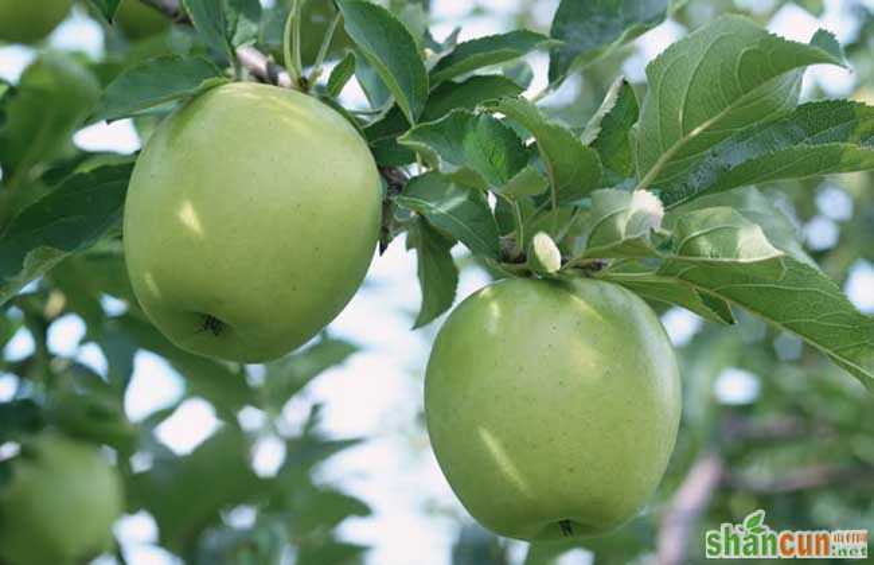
depth to the green apple at (250, 222) - 53 cm
depth excess of the spot at pixel (36, 76) over the spot at pixel (433, 271) - 10 cm
the spot at pixel (383, 49) camera depth - 57 cm
the green leaf at (716, 92) camera range - 56 cm
viewer distance to the spot at pixel (590, 410) - 54 cm
3D dist the green apple at (250, 222) to the green leaf at (716, 92) - 15 cm
spatial distance the spot at pixel (36, 76) to the spot at pixel (383, 49) - 21 cm
range the spot at pixel (590, 410) to the spot at pixel (433, 271) - 11 cm
